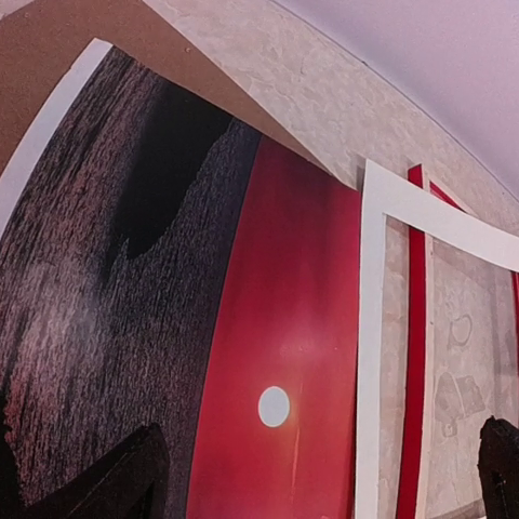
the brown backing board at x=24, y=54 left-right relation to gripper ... left
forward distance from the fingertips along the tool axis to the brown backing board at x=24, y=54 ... 14.8 cm
